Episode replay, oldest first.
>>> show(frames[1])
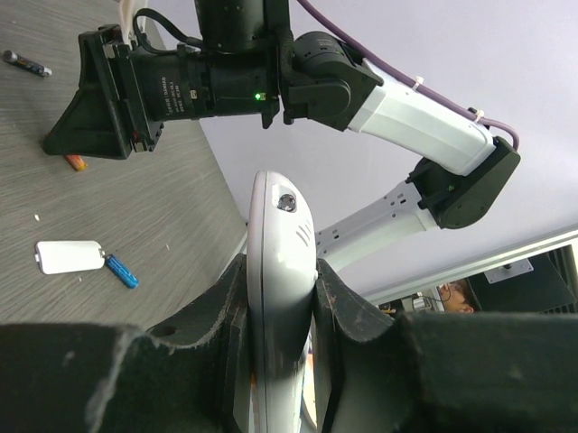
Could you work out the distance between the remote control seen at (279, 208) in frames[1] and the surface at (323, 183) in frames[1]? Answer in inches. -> 28.8
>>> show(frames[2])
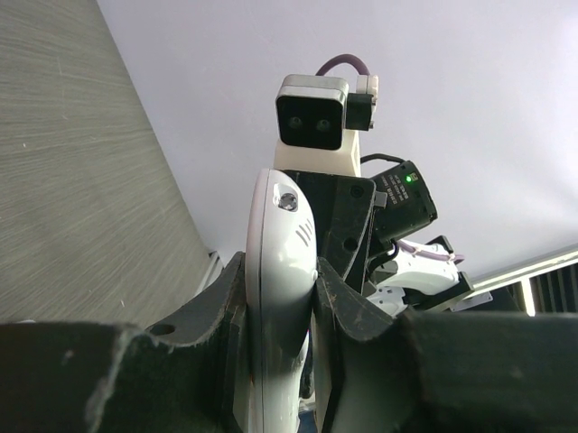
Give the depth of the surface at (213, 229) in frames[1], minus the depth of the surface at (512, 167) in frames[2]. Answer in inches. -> -6.0
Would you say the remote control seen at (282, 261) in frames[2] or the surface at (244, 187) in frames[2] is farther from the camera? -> surface at (244, 187) in frames[2]
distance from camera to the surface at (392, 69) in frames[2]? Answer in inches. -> 28.5
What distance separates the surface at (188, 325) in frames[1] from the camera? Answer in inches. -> 3.0
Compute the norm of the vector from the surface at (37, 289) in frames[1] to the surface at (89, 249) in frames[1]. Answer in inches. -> 2.5
